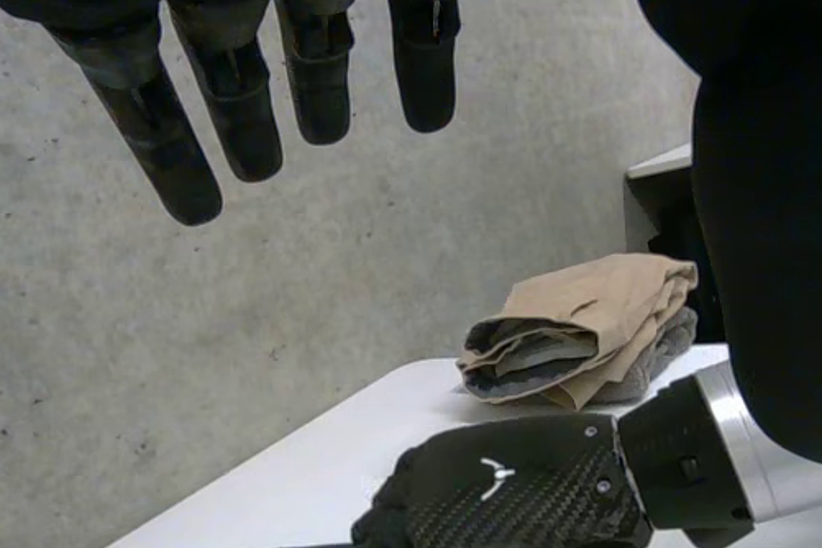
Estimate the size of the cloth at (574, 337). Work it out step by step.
Actual size ≈ 24.0 cm
Edge pixels: (461, 370), (684, 306)
Size in the image = √((684 - 461)² + (370 - 306)²) = 232 px
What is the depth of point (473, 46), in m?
1.201
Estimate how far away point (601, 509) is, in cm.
25.8
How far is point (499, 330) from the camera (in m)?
0.642
